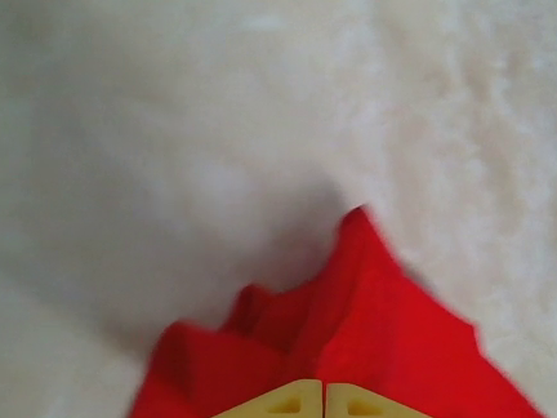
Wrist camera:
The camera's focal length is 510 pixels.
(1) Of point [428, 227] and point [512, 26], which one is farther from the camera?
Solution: Point [512, 26] is the more distant one.
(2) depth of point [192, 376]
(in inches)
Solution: I'd estimate 5.8 inches.
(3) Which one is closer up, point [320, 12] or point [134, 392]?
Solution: That would be point [134, 392].
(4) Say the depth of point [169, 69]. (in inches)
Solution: That's 6.6 inches.
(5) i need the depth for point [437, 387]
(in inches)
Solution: I'd say 8.7 inches.
